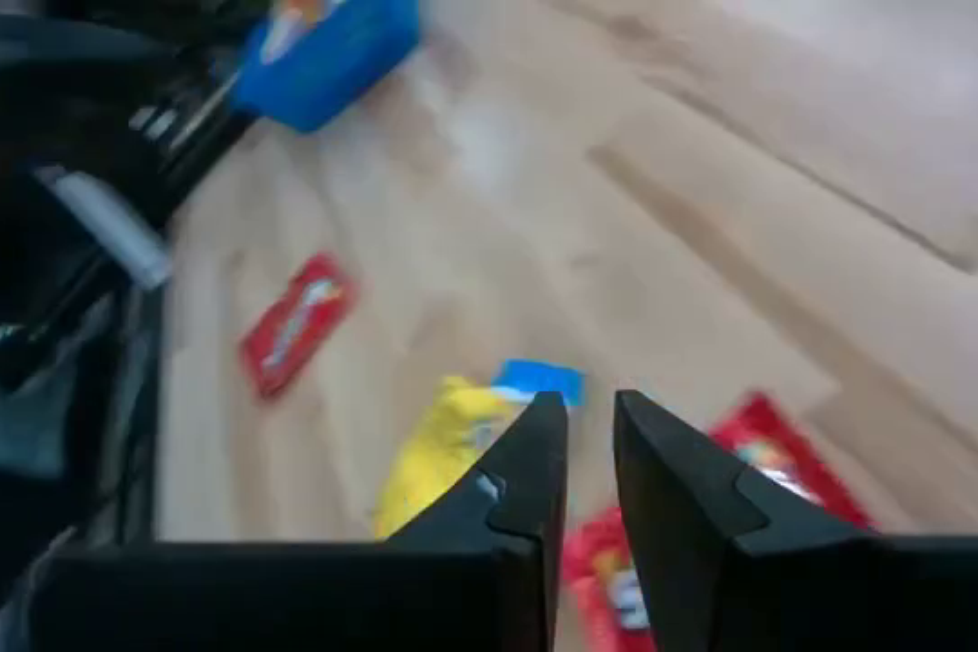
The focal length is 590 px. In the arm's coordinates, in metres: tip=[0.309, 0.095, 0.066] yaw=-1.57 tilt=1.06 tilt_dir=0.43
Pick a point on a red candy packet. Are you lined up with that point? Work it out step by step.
Red candy packet: at (756, 433)
Going straight down, the gripper lands at: (751, 508)
Gap right in the picture ~ 0.005 m
Gap up in the picture ~ 0.020 m
Picture right, in the arm's axes = (cos(yaw), sin(yaw)) = (cos(-1.57), sin(-1.57)) = (0.001, -1.000)
Picture up, in the arm's axes = (-sin(yaw), cos(yaw)) = (1.000, 0.001)
Move = gap right * picture right + gap up * picture up = 0.005 * (0.001, -1.000) + 0.020 * (1.000, 0.001) = (0.020, -0.005) m
Target = tip + move = (0.309, 0.095) + (0.020, -0.005) = (0.329, 0.090) m
Distance to move = sqrt(0.020**2 + (-0.005)**2) = 0.021 m
Lined up (within 0.02 m)? 0.021 >= 0.02, so no
